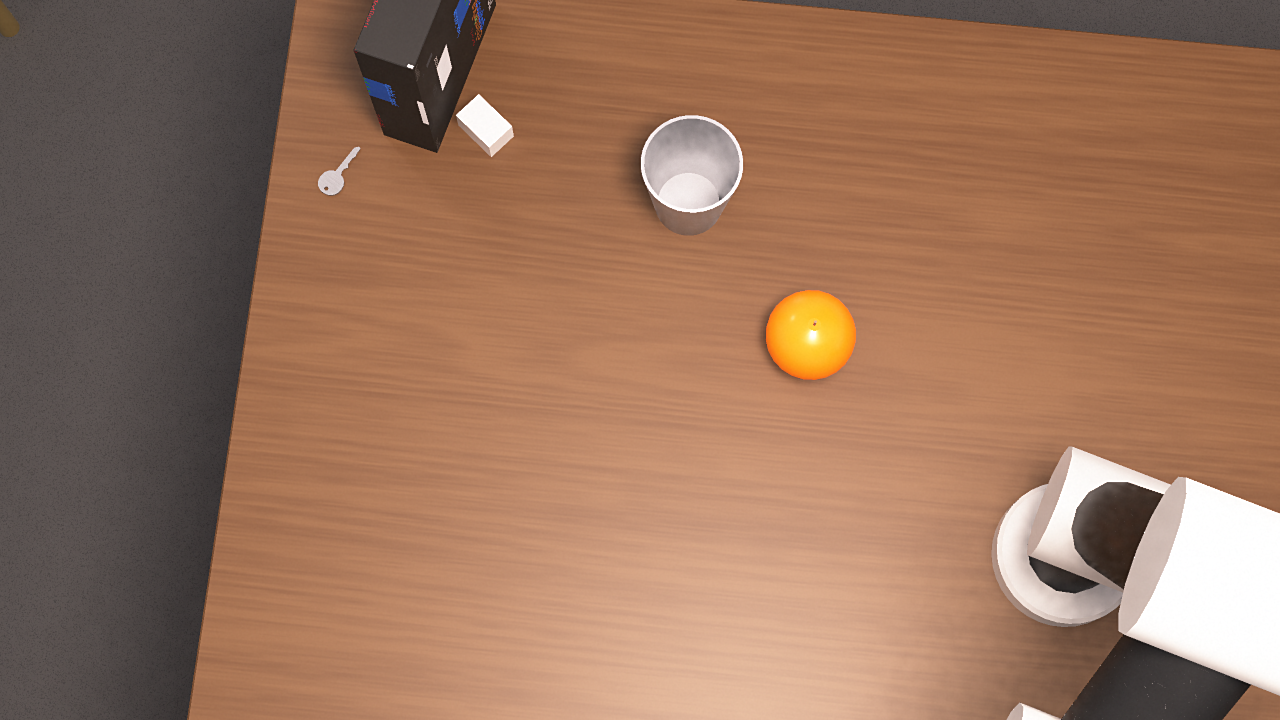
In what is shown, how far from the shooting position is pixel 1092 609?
173.2cm

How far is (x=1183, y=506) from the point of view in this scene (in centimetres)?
108.1

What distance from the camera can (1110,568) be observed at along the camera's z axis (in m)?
1.365

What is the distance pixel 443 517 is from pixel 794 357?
0.351 m

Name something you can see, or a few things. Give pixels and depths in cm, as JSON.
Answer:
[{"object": "cup", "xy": [691, 172], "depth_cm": 185.8}, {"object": "key", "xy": [335, 177], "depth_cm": 185.8}]

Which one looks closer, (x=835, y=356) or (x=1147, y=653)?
(x=1147, y=653)

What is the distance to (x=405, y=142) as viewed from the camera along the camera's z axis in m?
1.869

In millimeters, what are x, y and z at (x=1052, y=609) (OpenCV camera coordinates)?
(365, 221, 1732)

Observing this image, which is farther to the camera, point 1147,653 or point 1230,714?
point 1230,714

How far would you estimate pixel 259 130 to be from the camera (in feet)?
8.685

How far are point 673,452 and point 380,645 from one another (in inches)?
12.49

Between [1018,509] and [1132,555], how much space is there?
0.493 meters

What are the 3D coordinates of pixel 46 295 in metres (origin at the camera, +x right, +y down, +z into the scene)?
(-0.785, -0.085, 2.592)

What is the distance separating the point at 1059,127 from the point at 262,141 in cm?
119.4

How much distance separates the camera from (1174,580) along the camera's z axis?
106.7 cm

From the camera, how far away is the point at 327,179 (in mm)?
1858

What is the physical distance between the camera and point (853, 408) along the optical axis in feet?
5.938

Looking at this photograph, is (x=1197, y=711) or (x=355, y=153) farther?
(x=355, y=153)
